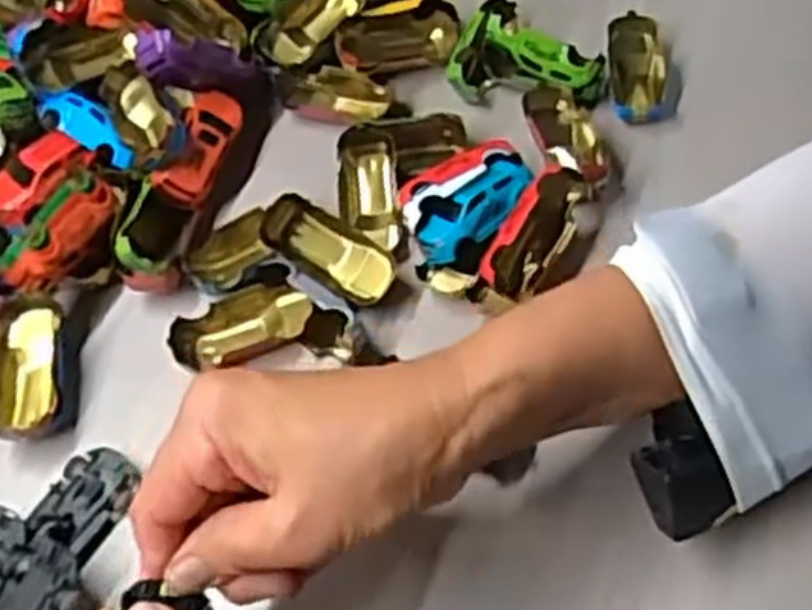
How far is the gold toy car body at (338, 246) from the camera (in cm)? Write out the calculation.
Opposite edges: (265, 212), (391, 292)
Actual span ≈ 7.0 cm
Span in the image = √((391 - 265)² + (292 - 212)²) = 149 px
Focal length ≈ 1040 px
Distance from the camera = focal length × actual span / span in the image = 1040 × 7.0 / 149 = 48.9 cm
